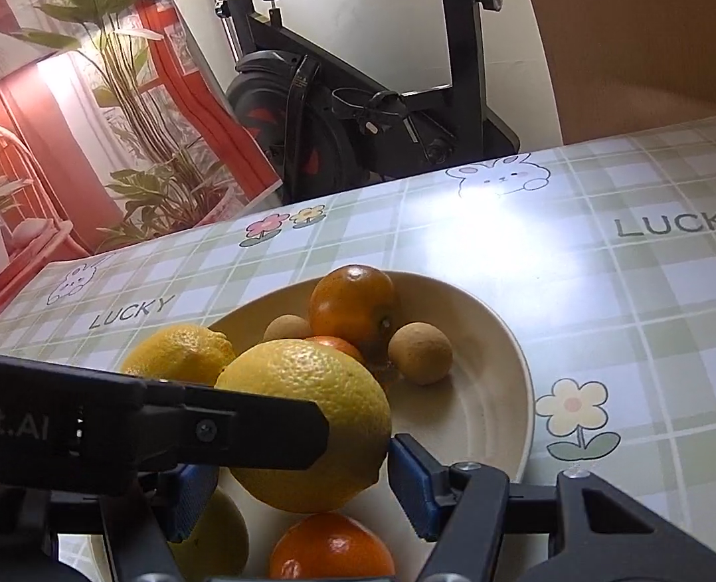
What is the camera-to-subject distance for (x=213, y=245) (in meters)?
0.427

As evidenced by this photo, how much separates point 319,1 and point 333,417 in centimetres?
139.2

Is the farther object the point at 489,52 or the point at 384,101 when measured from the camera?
the point at 489,52

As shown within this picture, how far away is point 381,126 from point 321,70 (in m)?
0.340

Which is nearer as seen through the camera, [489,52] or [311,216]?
[311,216]

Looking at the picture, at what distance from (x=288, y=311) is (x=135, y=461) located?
0.190 meters

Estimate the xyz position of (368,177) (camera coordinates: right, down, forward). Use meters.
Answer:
(0.031, -0.294, 1.258)

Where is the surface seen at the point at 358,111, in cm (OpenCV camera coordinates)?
(0.7, -31.4, 82.8)

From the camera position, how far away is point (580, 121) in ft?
1.591

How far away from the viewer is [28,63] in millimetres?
772

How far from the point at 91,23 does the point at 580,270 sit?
110.2 centimetres

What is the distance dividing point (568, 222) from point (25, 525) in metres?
0.293

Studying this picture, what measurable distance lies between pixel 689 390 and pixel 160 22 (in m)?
1.236

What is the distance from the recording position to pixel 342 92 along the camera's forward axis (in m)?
0.855

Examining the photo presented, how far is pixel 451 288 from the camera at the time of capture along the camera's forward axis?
218 mm

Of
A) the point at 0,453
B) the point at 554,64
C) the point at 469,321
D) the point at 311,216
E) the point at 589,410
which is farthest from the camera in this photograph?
the point at 554,64

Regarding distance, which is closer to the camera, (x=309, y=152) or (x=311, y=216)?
(x=311, y=216)

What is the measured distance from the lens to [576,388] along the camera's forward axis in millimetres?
185

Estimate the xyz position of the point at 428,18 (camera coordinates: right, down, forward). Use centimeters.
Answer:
(19.5, -68.9, 111.3)

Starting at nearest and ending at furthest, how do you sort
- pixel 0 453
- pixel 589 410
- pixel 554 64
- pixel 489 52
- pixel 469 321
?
pixel 0 453 → pixel 589 410 → pixel 469 321 → pixel 554 64 → pixel 489 52

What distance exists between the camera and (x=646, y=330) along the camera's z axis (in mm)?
193

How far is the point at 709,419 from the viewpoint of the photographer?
147 millimetres

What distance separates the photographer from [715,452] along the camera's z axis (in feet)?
0.447
